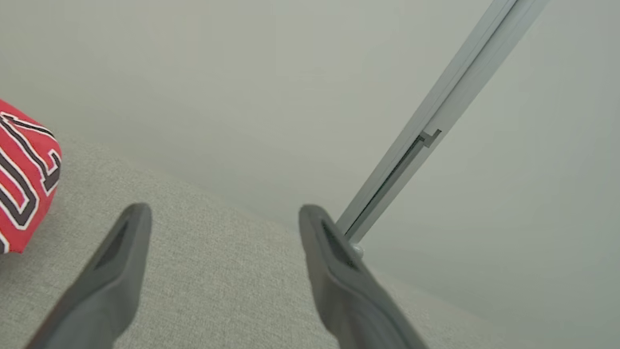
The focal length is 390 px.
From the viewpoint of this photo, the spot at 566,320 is 87.2 cm away.
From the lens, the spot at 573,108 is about 69.5 cm away.
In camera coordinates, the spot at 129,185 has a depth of 34.9 cm.
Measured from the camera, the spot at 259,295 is 31.0 cm away.
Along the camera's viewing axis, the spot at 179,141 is 67.3 cm out.
